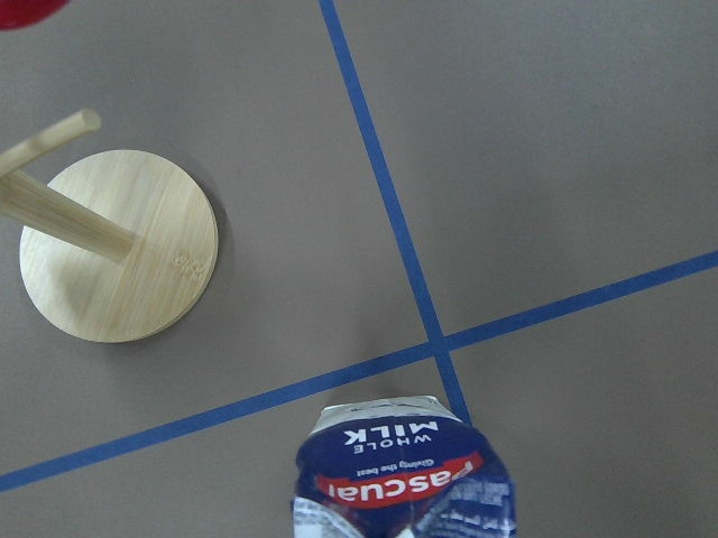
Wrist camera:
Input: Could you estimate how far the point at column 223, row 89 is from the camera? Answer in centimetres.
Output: The depth is 36.8 cm.
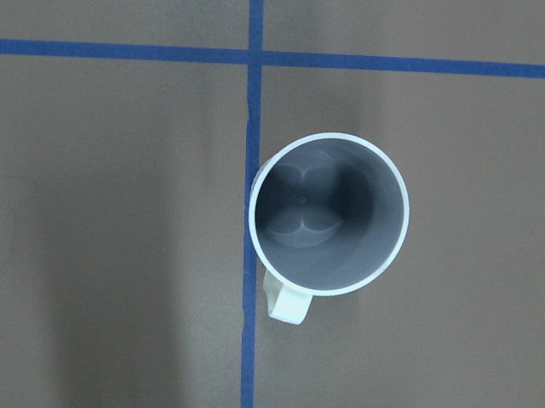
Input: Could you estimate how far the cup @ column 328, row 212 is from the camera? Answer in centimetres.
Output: The depth is 29.2 cm.
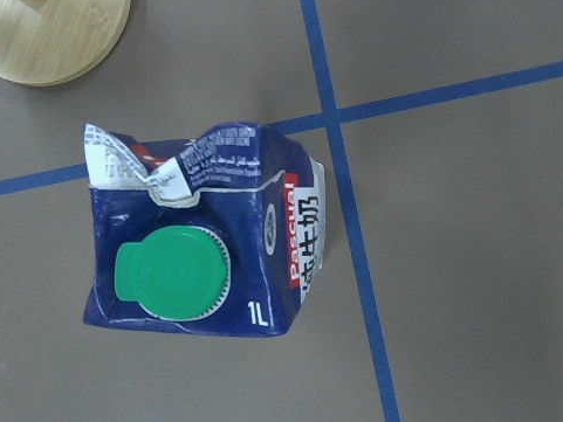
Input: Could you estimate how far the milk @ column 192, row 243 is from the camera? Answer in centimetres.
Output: The depth is 16.9 cm.
